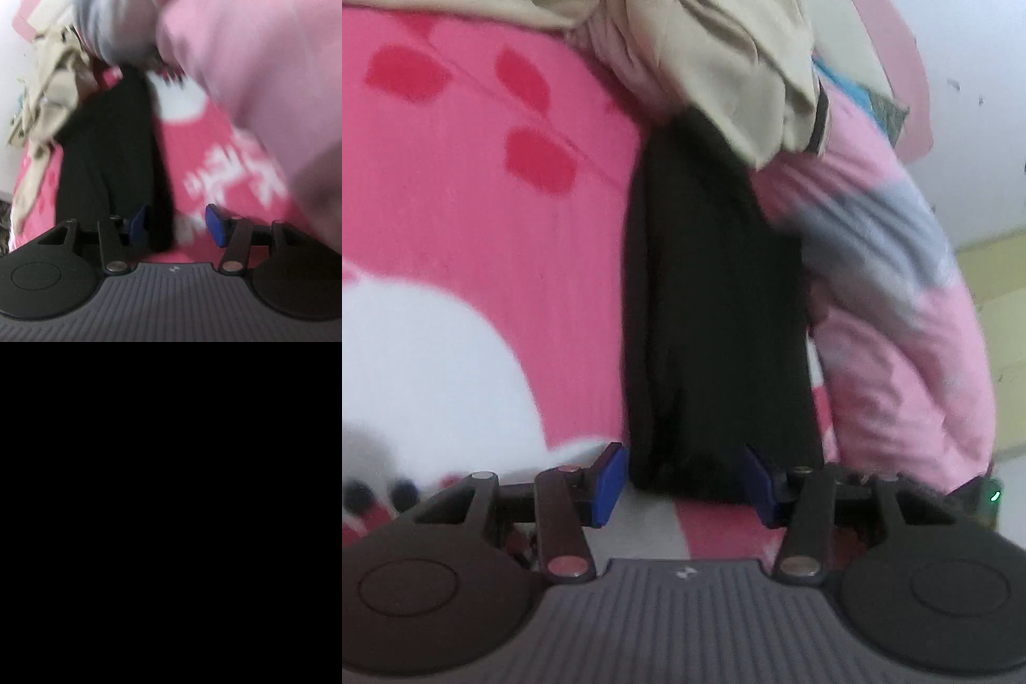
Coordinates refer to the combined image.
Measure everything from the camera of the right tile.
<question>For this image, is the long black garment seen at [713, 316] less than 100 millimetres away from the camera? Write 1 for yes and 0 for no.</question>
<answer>0</answer>
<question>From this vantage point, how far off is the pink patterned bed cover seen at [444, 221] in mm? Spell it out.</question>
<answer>One hundred five millimetres.</answer>
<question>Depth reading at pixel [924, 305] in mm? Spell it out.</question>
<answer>Three hundred forty-two millimetres.</answer>
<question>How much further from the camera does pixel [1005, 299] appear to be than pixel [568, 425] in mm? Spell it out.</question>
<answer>One thousand one hundred eighty-five millimetres.</answer>
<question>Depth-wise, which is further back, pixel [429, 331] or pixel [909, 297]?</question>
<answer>Pixel [909, 297].</answer>
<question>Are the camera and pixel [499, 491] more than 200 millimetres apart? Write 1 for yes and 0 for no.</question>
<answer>0</answer>
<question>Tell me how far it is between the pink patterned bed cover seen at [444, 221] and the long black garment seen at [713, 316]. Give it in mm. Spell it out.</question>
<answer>One hundred forty-one millimetres.</answer>
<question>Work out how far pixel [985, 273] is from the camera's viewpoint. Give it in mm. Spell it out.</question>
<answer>One thousand four hundred eight millimetres.</answer>
